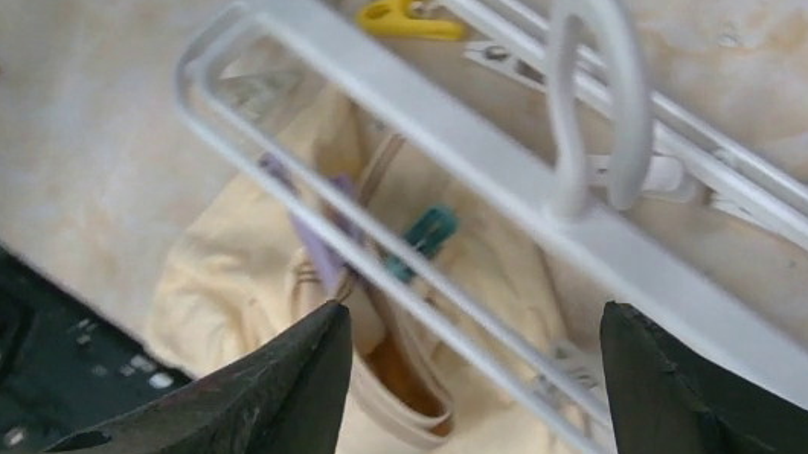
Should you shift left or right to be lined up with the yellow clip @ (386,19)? Should be left.
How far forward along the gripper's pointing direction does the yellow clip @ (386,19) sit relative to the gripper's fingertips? Around 20.3cm forward.
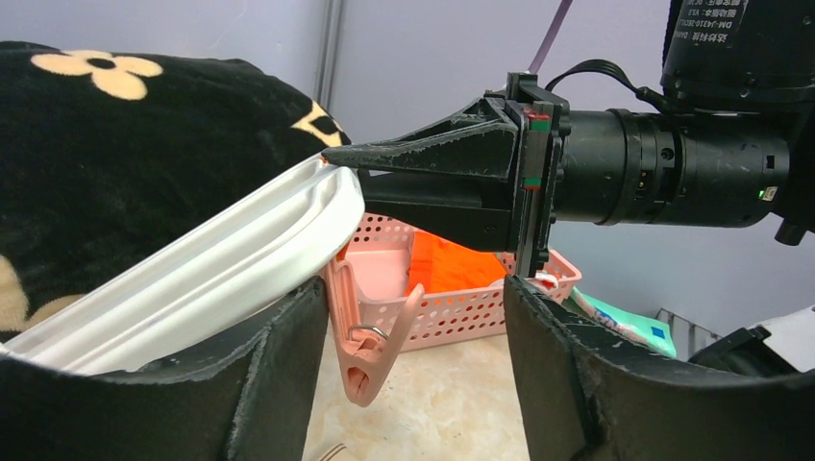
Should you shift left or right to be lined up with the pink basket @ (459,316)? Should be right.
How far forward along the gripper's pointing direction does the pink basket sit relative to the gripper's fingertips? Around 13.6cm forward.
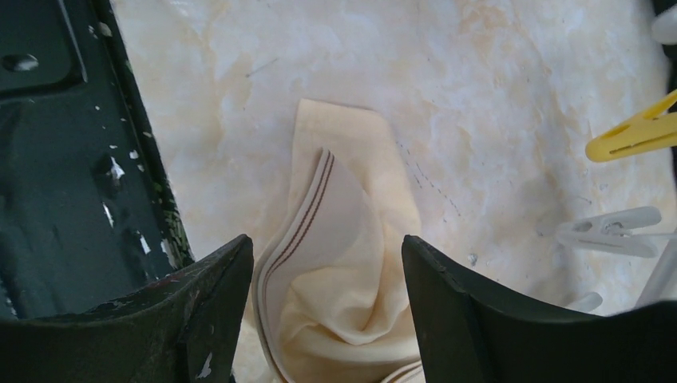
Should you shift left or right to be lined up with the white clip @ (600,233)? Should be right.
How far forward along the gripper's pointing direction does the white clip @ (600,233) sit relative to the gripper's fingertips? Around 3.7cm forward.
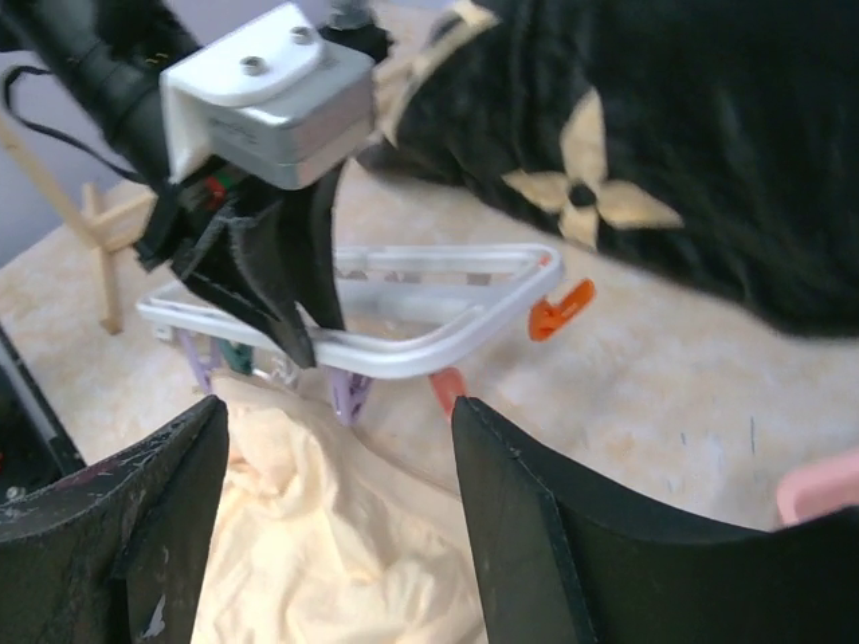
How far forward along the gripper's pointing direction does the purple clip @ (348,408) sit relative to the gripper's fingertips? Around 10.0cm forward.
